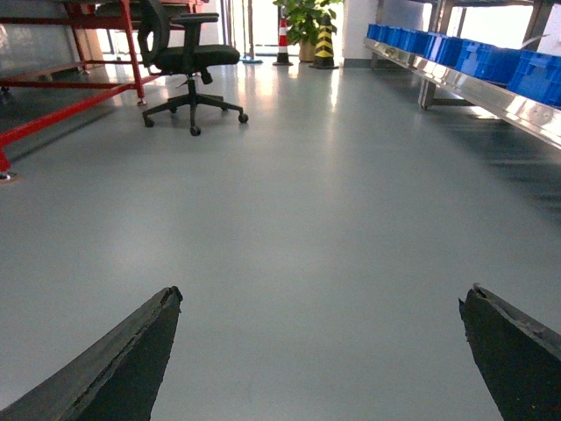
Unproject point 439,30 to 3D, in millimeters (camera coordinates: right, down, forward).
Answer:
(1035, -1266, 2358)

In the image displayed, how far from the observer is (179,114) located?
8.142 ft

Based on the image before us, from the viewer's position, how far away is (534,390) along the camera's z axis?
0.242 feet

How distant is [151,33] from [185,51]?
40.8 cm

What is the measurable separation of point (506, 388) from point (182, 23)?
214.4 cm

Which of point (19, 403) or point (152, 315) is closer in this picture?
point (19, 403)

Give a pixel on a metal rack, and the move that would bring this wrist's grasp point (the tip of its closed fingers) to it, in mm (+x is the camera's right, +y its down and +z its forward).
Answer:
[491, 88], offset (869, -579, 1396)

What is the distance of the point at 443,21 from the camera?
233.2cm

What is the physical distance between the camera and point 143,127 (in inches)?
86.86

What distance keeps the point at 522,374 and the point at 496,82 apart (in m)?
1.90

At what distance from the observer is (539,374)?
72mm

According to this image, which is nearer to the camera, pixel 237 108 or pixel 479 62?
pixel 479 62

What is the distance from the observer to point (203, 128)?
219.5 centimetres

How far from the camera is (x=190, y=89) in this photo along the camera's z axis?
7.349ft

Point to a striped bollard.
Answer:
(324, 39)

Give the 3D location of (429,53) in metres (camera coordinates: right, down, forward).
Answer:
(0.906, -1.039, 2.205)

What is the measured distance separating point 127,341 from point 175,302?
24mm

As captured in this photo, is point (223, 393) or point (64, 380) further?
point (223, 393)

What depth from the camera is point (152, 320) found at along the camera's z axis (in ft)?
0.28
